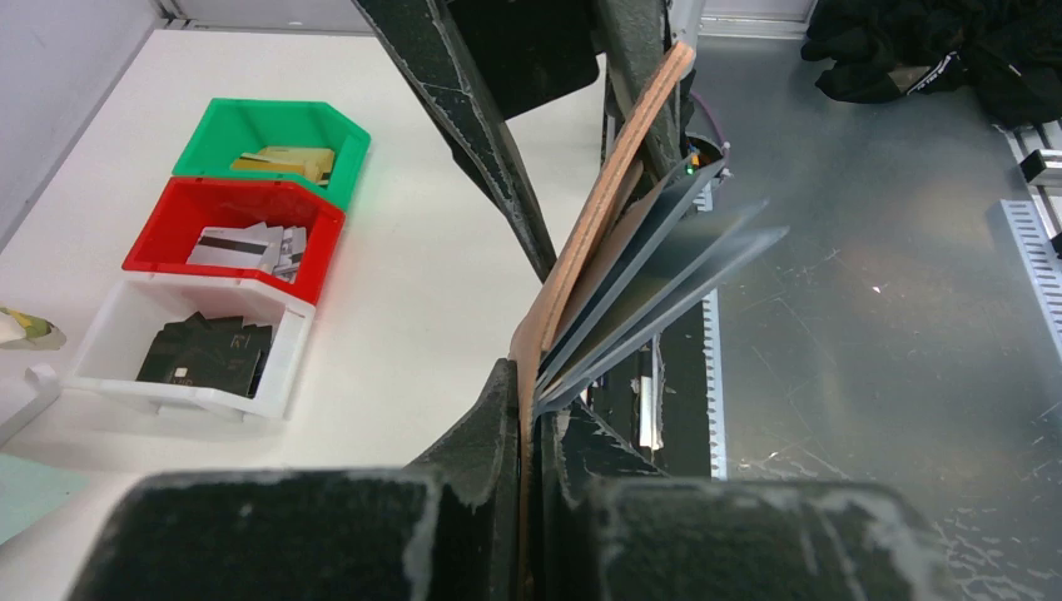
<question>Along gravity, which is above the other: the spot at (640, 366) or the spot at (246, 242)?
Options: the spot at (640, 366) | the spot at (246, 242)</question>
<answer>the spot at (246, 242)</answer>
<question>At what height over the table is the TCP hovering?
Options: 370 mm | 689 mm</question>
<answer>370 mm</answer>
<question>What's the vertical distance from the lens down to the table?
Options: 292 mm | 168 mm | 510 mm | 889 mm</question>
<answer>510 mm</answer>
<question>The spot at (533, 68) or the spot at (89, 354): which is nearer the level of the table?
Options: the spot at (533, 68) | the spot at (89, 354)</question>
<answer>the spot at (89, 354)</answer>
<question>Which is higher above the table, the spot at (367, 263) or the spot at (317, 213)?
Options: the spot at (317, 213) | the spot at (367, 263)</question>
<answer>the spot at (317, 213)</answer>
